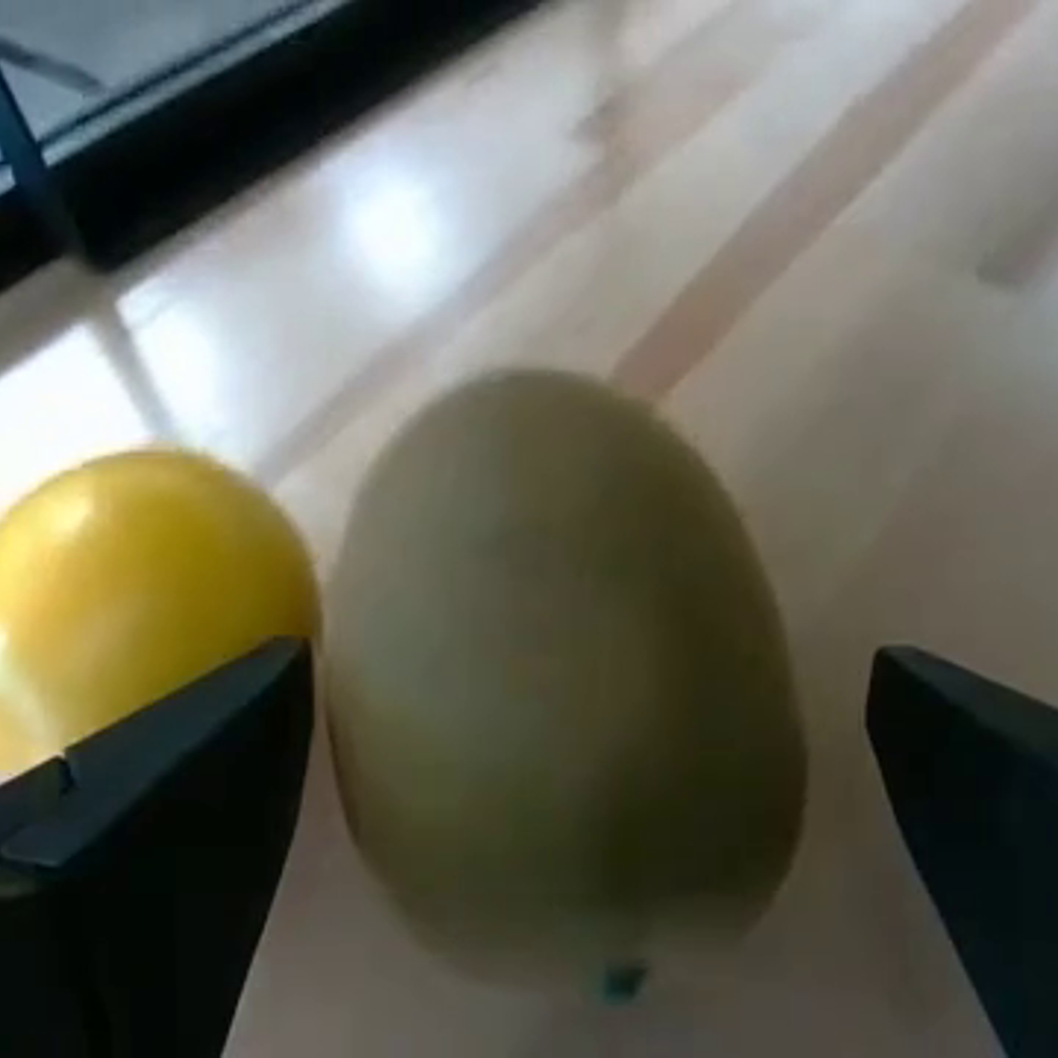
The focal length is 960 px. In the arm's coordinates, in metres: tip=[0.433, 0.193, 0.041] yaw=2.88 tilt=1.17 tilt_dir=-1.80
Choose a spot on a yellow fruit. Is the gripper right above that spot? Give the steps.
Yellow fruit: pixel (124, 601)
Spot straight below the gripper: (600, 704)
Error right in the picture ≈ -0.051 m
Error up in the picture ≈ 0.003 m
Picture right, in the arm's axes = (cos(yaw), sin(yaw)) = (cos(2.88), sin(2.88)) = (-0.966, 0.259)
Picture up, in the arm's axes = (-sin(yaw), cos(yaw)) = (-0.259, -0.966)
Move = error right * picture right + error up * picture up = -0.051 * (-0.966, 0.259) + 0.003 * (-0.259, -0.966) = (0.048, -0.016) m
Target = tip + move = (0.433, 0.193) + (0.048, -0.016) = (0.481, 0.177) m
Distance to move = sqrt(0.048^2 + (-0.016)^2) = 0.051 m
Lined up (within 0.02 m)? 0.051 >= 0.02, so no
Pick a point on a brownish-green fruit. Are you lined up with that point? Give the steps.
Brownish-green fruit: pixel (565, 692)
Spot straight below the gripper: (600, 704)
Error right in the picture ≈ -0.004 m
Error up in the picture ≈ -0.015 m
Picture right, in the arm's axes = (cos(yaw), sin(yaw)) = (cos(2.88), sin(2.88)) = (-0.966, 0.259)
Picture up, in the arm's axes = (-sin(yaw), cos(yaw)) = (-0.259, -0.966)
Move = error right * picture right + error up * picture up = -0.004 * (-0.966, 0.259) + (-0.015) * (-0.259, -0.966) = (0.008, 0.013) m
Target = tip + move = (0.433, 0.193) + (0.008, 0.013) = (0.441, 0.206) m
Distance to move = sqrt(0.008^2 + 0.013^2) = 0.015 m
Lined up (within 0.02 m)? 0.015 < 0.02, so yes
